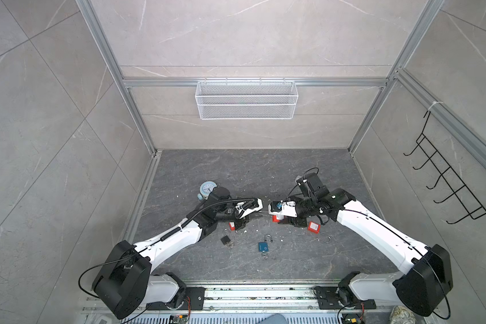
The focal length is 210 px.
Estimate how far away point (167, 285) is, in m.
0.59
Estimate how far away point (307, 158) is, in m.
1.19
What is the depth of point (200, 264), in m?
0.83
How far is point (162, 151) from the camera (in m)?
1.24
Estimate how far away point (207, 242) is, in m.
0.89
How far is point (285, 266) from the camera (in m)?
0.83
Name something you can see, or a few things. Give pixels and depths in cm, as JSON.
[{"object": "white wire mesh basket", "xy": [226, 99], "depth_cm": 91.9}, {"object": "small black padlock", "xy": [225, 239], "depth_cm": 89.3}]
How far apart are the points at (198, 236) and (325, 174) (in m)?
0.80
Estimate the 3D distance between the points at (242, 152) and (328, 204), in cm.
73.3
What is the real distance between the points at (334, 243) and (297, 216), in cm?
32.6
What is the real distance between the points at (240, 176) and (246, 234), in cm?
32.0
